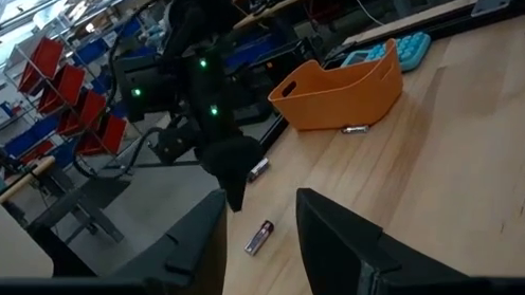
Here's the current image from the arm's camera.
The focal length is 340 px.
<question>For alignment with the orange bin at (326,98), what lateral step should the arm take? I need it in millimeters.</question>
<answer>right by 141 millimeters</answer>
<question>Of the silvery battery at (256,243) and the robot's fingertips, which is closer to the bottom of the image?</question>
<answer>the silvery battery at (256,243)</answer>
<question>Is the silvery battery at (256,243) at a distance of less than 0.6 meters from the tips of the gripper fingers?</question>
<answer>yes</answer>
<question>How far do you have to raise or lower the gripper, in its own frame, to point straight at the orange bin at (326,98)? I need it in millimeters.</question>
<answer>down by 52 millimeters</answer>
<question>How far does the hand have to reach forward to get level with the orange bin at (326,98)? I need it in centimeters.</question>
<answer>around 42.2 centimeters</answer>
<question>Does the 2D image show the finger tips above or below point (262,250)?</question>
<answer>above</answer>
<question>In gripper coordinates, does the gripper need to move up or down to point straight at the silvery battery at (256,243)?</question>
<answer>down</answer>
